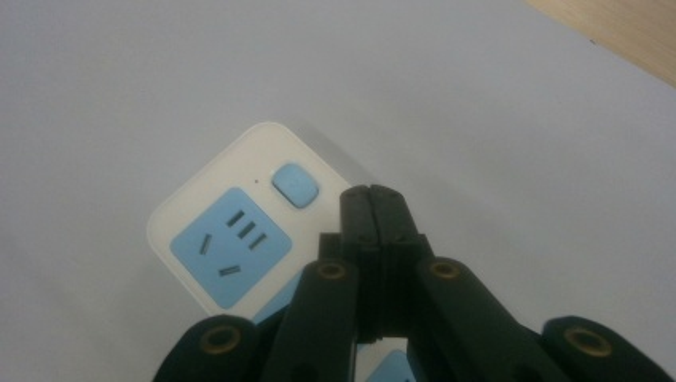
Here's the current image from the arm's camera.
> What's the biggest dimension of the blue button near (294, 183), in centimetres?
1.8 centimeters.
> Set the gripper width for the blue button near (294, 183): how wide is it, in centimetres?
1.3 centimeters.
